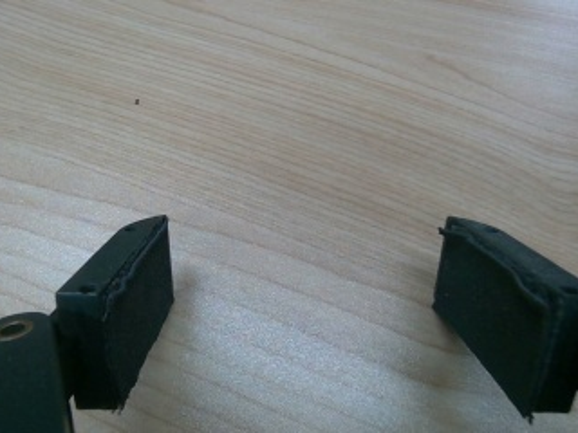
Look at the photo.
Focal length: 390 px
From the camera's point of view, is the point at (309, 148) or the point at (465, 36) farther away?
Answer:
the point at (465, 36)
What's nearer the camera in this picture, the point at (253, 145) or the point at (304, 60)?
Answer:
the point at (253, 145)
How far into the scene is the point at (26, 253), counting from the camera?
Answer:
10.8 cm
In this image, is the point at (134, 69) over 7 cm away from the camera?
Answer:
yes
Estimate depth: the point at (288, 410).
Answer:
9.3 cm
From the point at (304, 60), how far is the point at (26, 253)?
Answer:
11.6 cm
